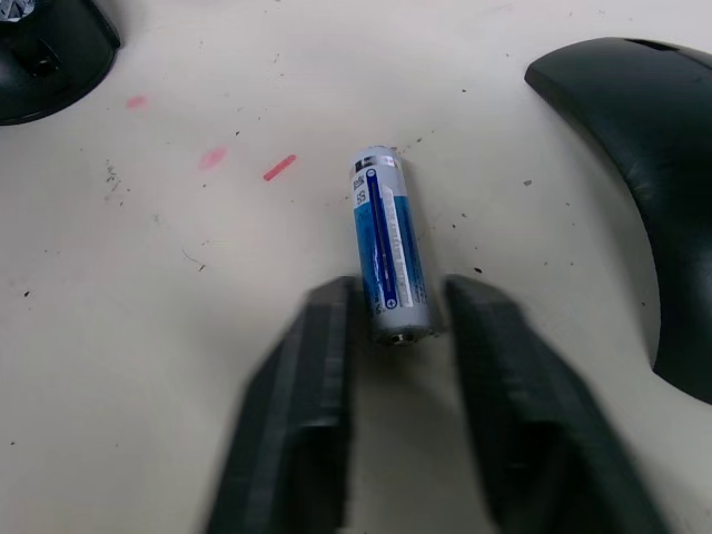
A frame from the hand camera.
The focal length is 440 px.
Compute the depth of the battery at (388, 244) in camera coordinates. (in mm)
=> Depth: 98mm.
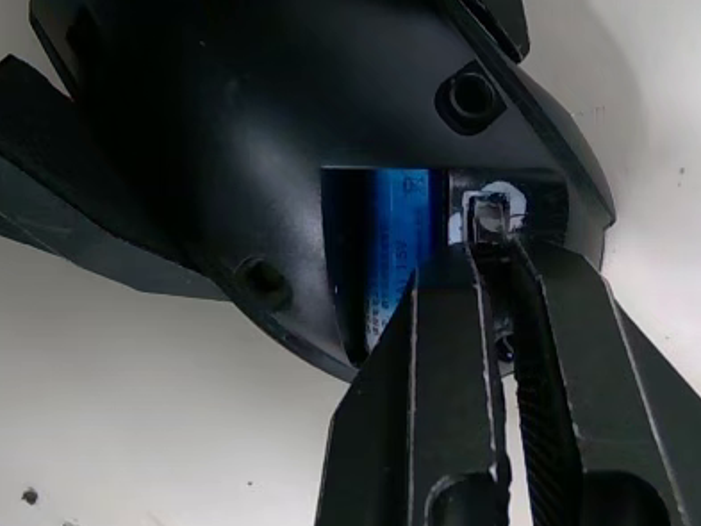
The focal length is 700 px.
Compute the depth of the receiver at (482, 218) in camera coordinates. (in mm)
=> Depth: 102mm.
